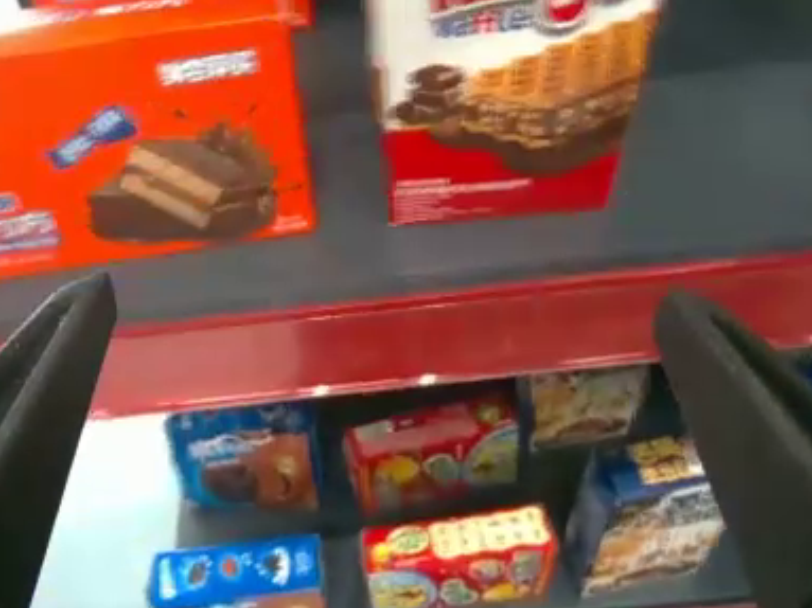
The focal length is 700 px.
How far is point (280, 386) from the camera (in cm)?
29.1
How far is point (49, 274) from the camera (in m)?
0.29
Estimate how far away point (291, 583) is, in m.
0.50
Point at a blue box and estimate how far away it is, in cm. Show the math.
Location: (236, 596)
Edges: (152, 606), (320, 585)
Apparent size = √((320 - 152)² + (606 - 585)²) = 169 px
Physical size ≈ 12.4 cm
Depth = focal length · physical size / apparent size = 700 · 12.4 / 169 = 51.4 cm
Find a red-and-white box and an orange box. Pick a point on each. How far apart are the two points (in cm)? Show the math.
Red-and-white box: at (509, 30), depth ≈ 23.6 cm
Orange box: at (81, 140), depth ≈ 25.5 cm
Offset across the image ≈ 15.6 cm
Depth offset = 25.5 - 23.6 = 1.9 cm
Distance = √(offset across the image² + depth offset²) = √(15.6² + 1.9²) = 15.7 cm
